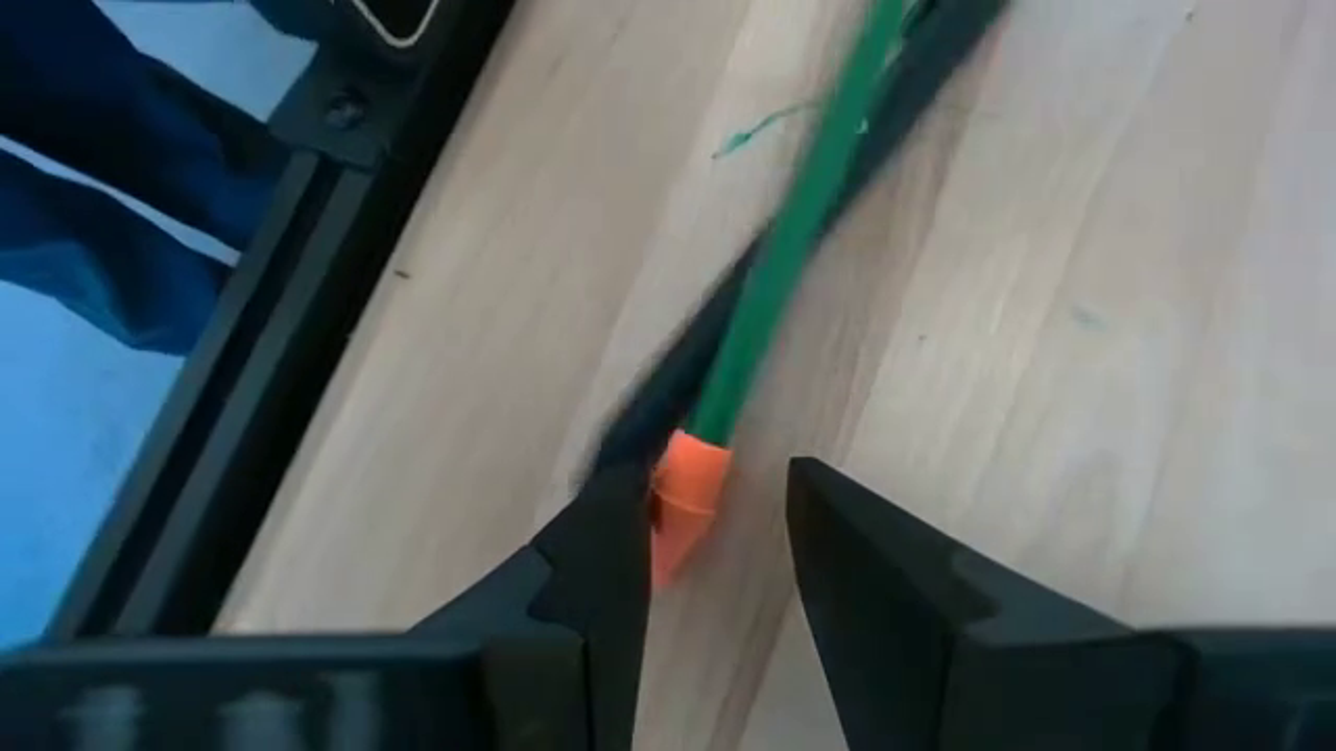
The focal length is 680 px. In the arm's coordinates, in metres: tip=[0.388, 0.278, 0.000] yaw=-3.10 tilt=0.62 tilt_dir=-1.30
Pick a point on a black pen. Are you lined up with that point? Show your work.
Black pen: pixel (689, 355)
Spot straight below the gripper: (734, 485)
Error right in the image ≈ -0.007 m
Error up in the image ≈ 0.022 m
Image right, in the arm's axes = (cos(yaw), sin(yaw)) = (cos(-3.10), sin(-3.10)) = (-0.999, -0.042)
Image up, in the arm's axes = (-sin(yaw), cos(yaw)) = (0.042, -0.999)
Move = error right × image right + error up × image up = -0.007 × (-0.999, -0.042) + 0.022 × (0.042, -0.999) = (0.008, -0.022) m
Target = tip + move = (0.388, 0.278) + (0.008, -0.022) = (0.396, 0.256) m
Length of the move = √(0.008² + (-0.022)²) = 0.023 m
Lined up (within 0.02 m)? 0.023 ≥ 0.02, so no
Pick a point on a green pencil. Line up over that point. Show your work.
Green pencil: pixel (804, 209)
Spot straight below the gripper: (734, 485)
Error right in the image ≈ 0.013 m
Error up in the image ≈ 0.047 m
Image right, in the arm's axes = (cos(yaw), sin(yaw)) = (cos(-3.10), sin(-3.10)) = (-0.999, -0.042)
Image up, in the arm's axes = (-sin(yaw), cos(yaw)) = (0.042, -0.999)
Move = error right × image right + error up × image up = 0.013 × (-0.999, -0.042) + 0.047 × (0.042, -0.999) = (-0.011, -0.047) m
Target = tip + move = (0.388, 0.278) + (-0.011, -0.047) = (0.377, 0.231) m
Length of the move = √((-0.011)² + (-0.047)²) = 0.048 m
Lined up already (within 0.02 m)? 0.048 ≥ 0.02, so no
